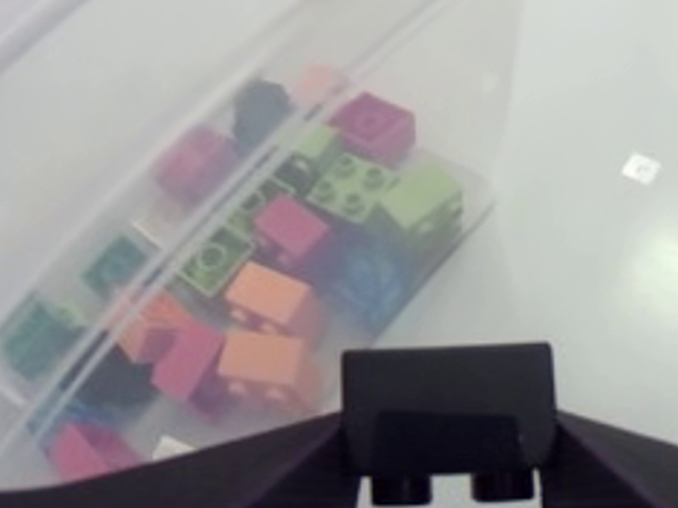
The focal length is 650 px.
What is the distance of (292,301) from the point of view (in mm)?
191

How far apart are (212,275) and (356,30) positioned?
0.209 ft

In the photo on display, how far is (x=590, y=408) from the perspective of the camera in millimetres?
238

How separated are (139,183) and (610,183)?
247mm

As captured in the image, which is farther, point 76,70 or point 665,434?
point 76,70

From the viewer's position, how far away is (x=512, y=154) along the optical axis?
12.36 inches

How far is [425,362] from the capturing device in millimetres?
95

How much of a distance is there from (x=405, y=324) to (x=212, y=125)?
17.9 cm

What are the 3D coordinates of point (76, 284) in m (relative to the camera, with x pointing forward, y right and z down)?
(0.105, -0.045, 0.005)

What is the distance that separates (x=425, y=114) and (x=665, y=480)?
0.149 meters

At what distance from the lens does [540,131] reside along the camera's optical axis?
0.317 metres

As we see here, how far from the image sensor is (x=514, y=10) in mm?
203

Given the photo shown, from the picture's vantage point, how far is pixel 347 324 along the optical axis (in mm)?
237

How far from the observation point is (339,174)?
0.172 m

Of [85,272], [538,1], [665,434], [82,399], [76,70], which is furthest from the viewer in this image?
[538,1]

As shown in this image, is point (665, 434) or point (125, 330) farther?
point (665, 434)

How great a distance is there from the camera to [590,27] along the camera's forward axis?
35.4cm

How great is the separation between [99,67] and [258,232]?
0.544 ft

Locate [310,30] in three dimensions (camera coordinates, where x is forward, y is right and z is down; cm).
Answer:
(11.9, -0.6, -4.2)

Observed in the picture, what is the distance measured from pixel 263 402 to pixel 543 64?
0.807 feet

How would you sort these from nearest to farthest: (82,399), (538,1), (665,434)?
(82,399), (665,434), (538,1)

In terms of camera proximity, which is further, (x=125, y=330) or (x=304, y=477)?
(x=125, y=330)

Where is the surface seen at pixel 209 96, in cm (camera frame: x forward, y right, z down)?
(11.3, -2.4, -2.8)
